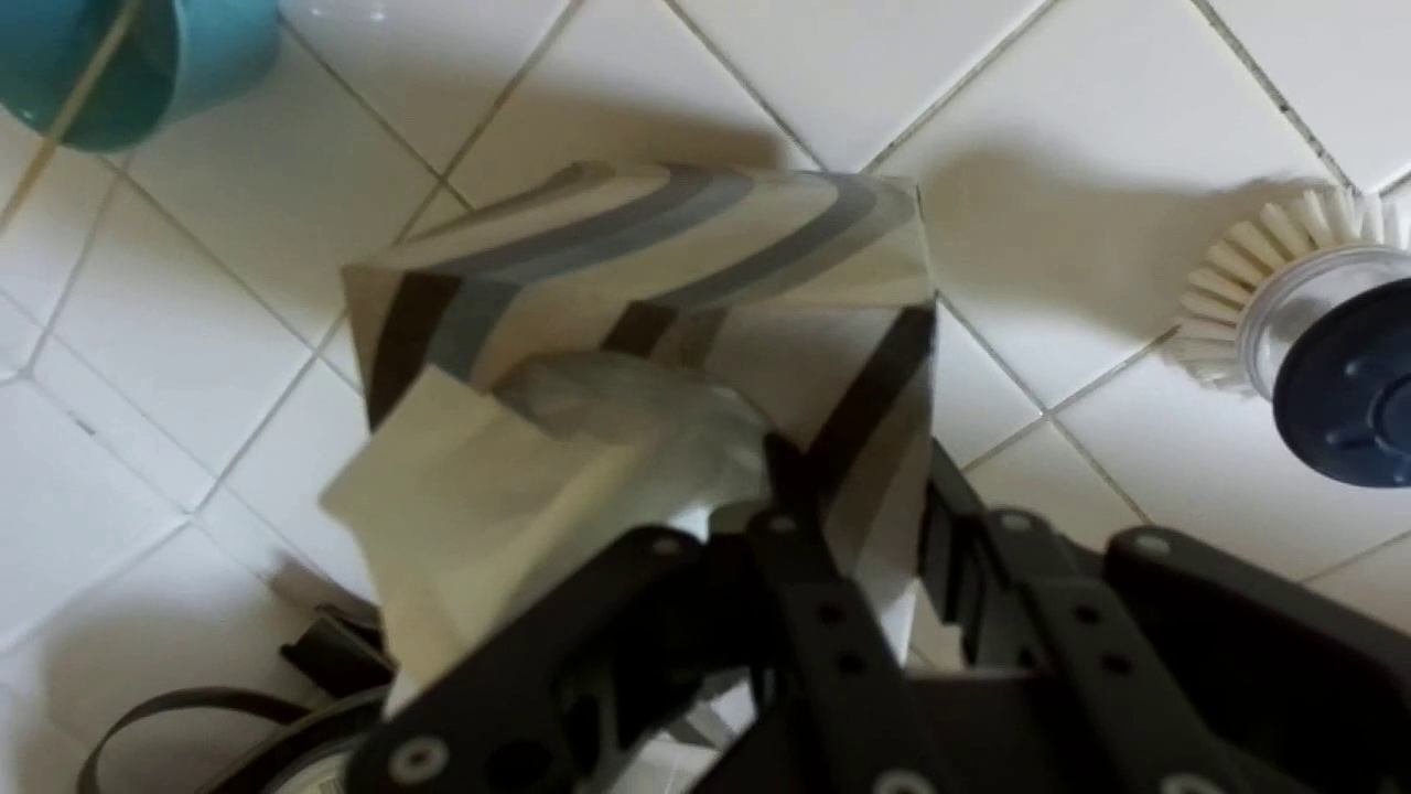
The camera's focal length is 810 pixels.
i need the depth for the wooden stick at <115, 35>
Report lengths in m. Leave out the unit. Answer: 0.283
